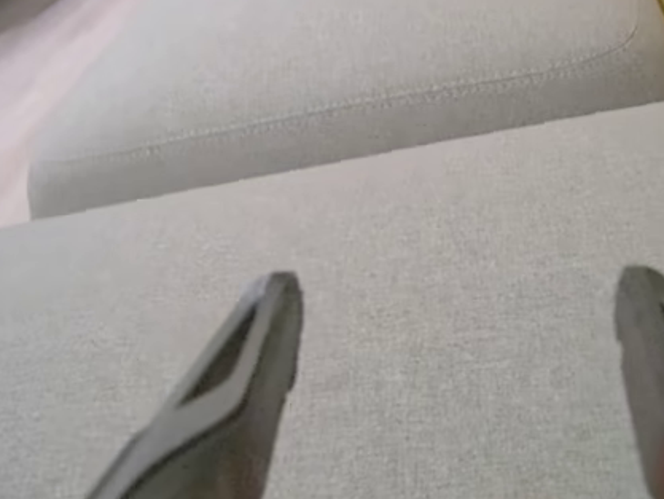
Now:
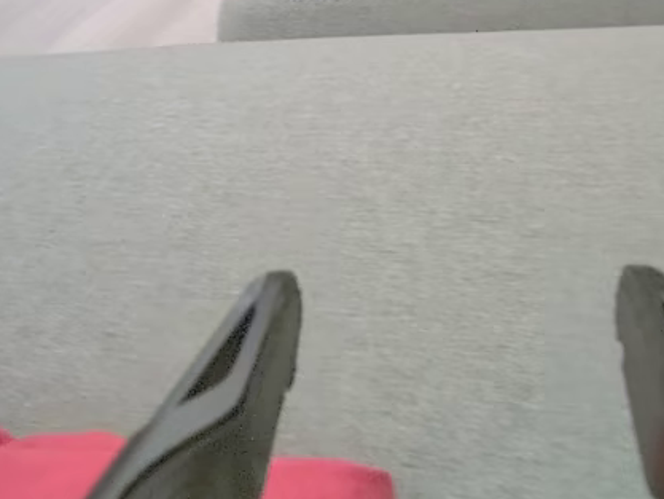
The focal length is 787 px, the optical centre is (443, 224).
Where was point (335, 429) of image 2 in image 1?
out of view
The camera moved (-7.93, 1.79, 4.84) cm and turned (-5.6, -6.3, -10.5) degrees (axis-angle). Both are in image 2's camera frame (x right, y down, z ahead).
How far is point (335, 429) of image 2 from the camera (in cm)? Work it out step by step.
Match in image 1: out of view, so can't triangulate
Depth ≈ 22.2 cm
